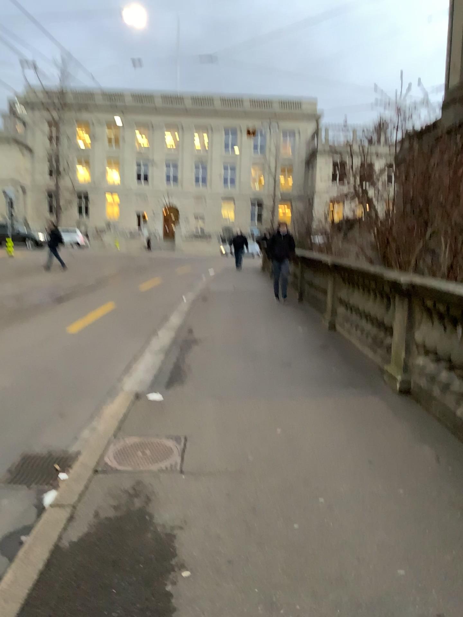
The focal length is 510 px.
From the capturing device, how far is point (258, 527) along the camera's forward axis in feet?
8.46

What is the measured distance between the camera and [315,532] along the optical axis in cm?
255

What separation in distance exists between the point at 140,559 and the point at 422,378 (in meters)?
3.10

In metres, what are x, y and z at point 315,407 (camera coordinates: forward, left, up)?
(4.40, -0.74, -0.91)

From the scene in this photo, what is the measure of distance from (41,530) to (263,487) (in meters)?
1.23

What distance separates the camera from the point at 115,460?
3328 millimetres

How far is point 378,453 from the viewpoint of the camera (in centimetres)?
347

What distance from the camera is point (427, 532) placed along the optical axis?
2.56 m

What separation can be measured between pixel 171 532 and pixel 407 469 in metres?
1.58

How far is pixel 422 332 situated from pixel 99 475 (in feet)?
9.95

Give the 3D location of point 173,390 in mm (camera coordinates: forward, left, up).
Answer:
(4828, 539, -840)

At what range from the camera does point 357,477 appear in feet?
10.3

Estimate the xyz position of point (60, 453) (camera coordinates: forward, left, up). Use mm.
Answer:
(3717, 1240, -1103)

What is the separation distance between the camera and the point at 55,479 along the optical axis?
324 centimetres

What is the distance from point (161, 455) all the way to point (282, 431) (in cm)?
97

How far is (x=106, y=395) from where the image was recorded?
498cm

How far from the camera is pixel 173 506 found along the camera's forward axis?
2.78 metres
